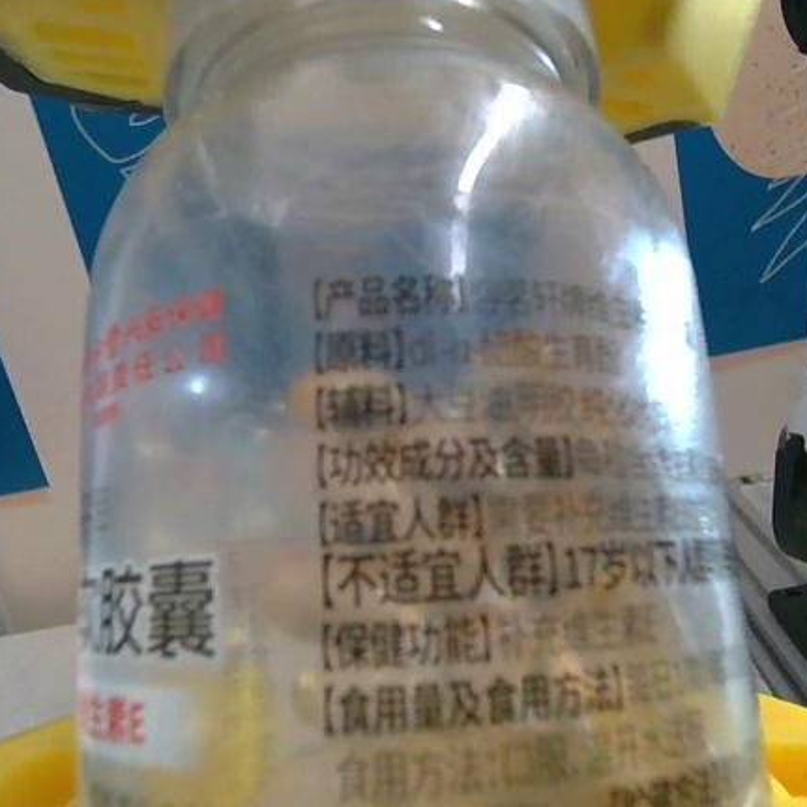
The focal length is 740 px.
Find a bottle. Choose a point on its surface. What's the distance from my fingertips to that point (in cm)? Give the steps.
Where the fingertips would meet: pixel (442, 705), depth ≈ 9.4 cm
Bottle: pixel (410, 611), depth ≈ 4.7 cm
Ahead = object depth − fingertip depth = 4.7 − 9.4 = -4.7 cm
Right of the fingertips ≈ -0.3 cm
Down from the fingertips ≈ -2.3 cm
Distance = √(ahead² + right² + down²) = √((-4.7)² + (-0.3)² + (-2.3)²) = 5.2 cm
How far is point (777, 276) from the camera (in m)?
0.652
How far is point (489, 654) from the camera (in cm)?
4.7
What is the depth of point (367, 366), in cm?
5.1
